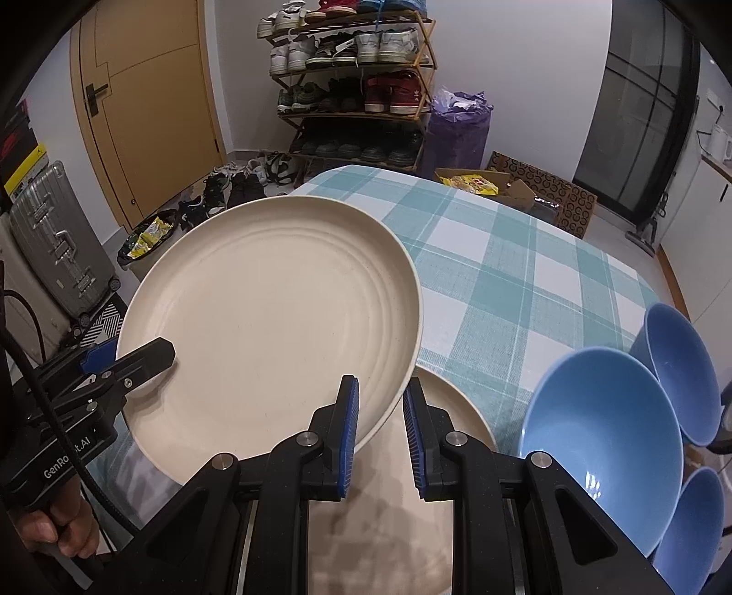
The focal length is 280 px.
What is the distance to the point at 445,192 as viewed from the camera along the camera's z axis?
44.1cm

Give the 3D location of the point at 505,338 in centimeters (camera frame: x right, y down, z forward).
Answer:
(12.9, 2.2, 26.7)

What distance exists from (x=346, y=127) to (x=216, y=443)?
51.87 inches

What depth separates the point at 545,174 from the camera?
0.883 metres

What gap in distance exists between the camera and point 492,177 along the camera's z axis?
2.805 ft

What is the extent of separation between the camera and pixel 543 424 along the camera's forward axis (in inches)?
7.36

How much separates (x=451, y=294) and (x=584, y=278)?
22.8 cm

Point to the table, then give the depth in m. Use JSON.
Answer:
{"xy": [526, 275], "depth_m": 0.326}

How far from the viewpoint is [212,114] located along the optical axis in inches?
50.78

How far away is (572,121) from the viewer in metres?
0.683

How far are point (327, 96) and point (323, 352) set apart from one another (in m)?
1.195

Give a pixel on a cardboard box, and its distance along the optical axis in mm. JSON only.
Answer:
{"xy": [540, 192], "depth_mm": 924}

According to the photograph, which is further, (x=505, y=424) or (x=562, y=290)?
(x=562, y=290)

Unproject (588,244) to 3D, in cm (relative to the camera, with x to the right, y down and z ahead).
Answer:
(36.7, -12.6, 38.1)

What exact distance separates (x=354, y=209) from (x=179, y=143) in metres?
1.962

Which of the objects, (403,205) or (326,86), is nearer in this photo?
(403,205)

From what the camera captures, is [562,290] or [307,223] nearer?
[307,223]

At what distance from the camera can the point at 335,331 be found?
0.155 metres

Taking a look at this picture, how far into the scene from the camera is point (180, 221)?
27.85 inches
